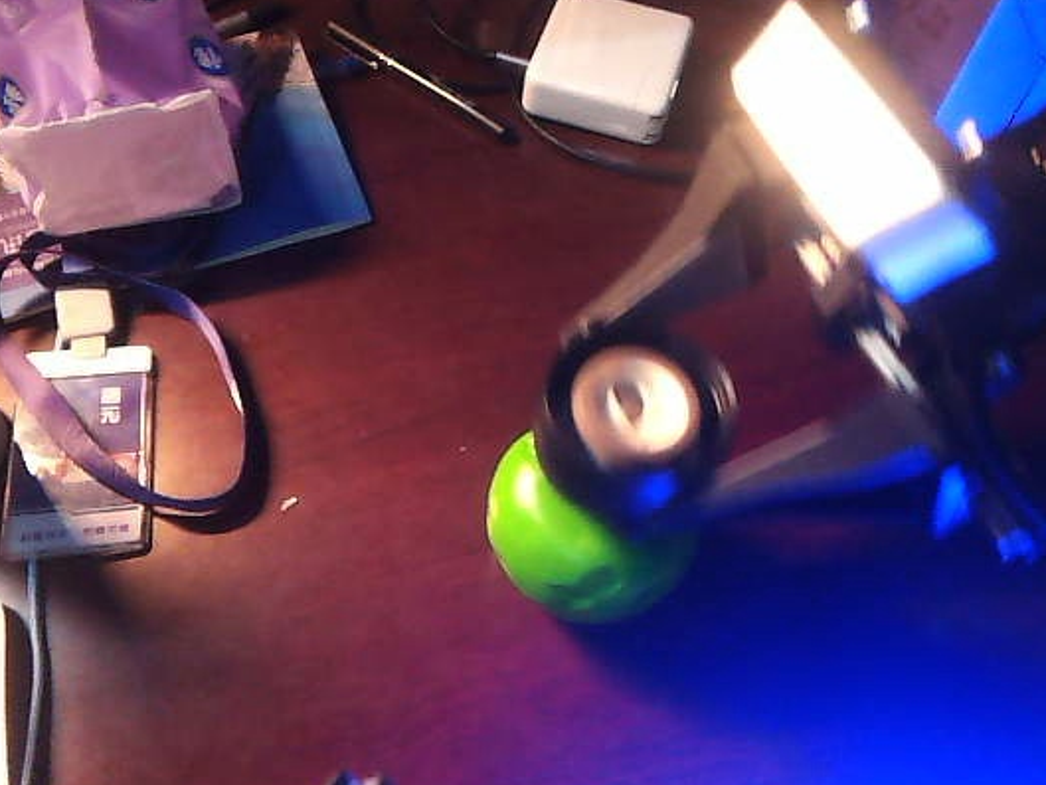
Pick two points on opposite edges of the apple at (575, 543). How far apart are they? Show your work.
Actual span ≈ 7.4 cm
Opposite edges: (489, 489), (661, 598)
Span in pixels = sqrt((661 - 489)^2 + (598 - 489)^2) = 204 px
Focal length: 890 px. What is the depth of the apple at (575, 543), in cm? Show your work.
Depth = focal length * actual span / span in pixels = 890 * 7.4 / 204 = 32.3 cm
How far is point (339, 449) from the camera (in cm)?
41.4
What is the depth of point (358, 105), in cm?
52.0
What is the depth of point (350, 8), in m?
0.56
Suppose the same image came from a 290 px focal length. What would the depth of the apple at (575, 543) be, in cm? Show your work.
Depth = focal length * actual span / span in pixels = 290 * 7.4 / 204 = 10.5 cm
